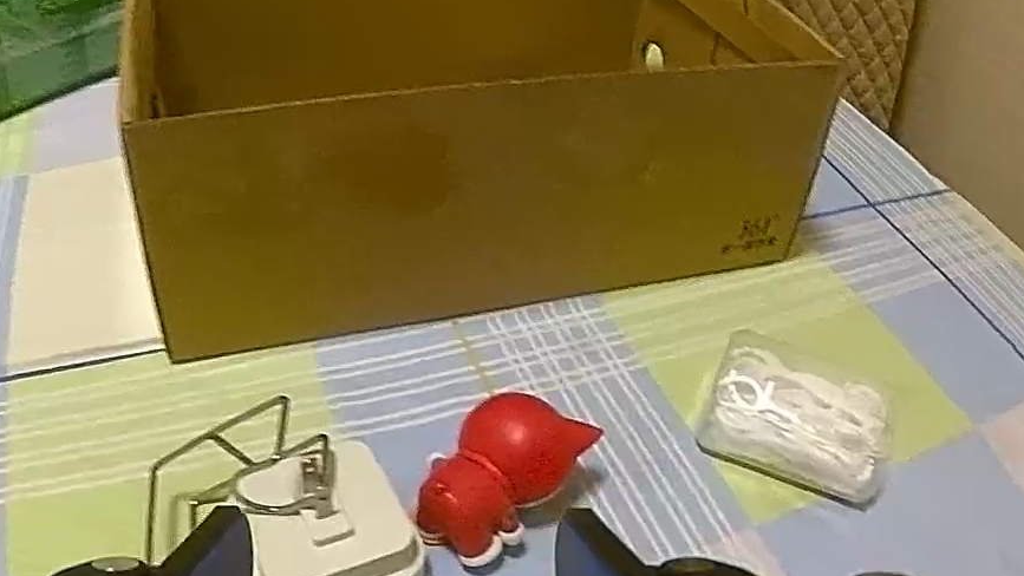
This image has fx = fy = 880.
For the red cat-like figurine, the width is 38 millimetres.
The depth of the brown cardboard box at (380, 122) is 336 millimetres.
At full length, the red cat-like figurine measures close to 66 millimetres.
